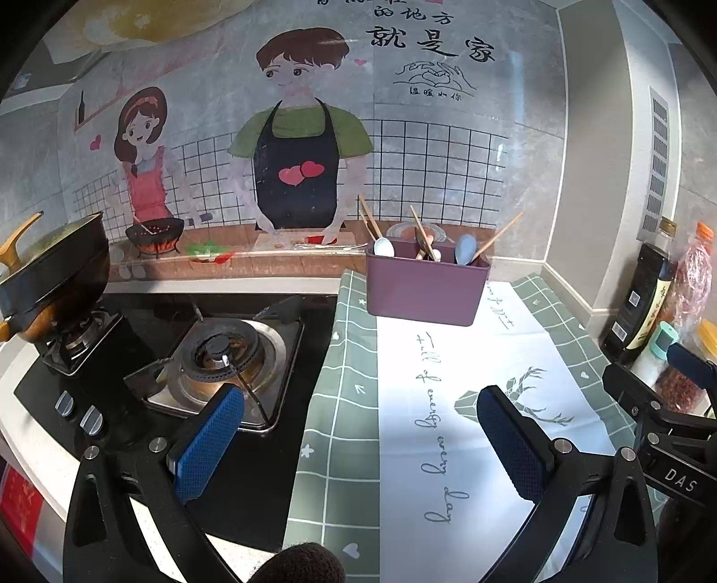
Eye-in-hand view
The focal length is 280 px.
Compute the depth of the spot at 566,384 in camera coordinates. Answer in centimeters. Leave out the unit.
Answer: 30.4
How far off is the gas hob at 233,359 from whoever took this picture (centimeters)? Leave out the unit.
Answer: 32.2
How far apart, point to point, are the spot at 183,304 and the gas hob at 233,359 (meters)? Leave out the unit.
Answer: 0.255
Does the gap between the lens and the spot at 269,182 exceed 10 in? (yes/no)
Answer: yes
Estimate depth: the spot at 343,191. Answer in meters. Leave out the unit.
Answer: 0.479
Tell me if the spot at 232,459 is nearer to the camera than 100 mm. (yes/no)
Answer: no
